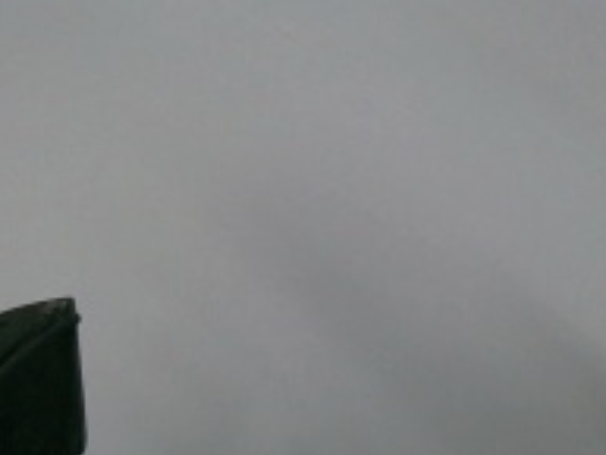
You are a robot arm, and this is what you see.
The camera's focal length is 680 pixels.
Is the spot at (177, 440) more remote from the camera than the spot at (205, 45)? Answer: no
ok so the spot at (142, 117) and the spot at (601, 409), which one is further away from the camera in this shot Answer: spot at (142, 117)
does the camera sit more than 0.08 metres from the spot at (441, 236) Answer: yes
From where this photo was taken, how far away is the spot at (189, 29) (meters)? A rough figure will do. Number only. Answer: 0.24
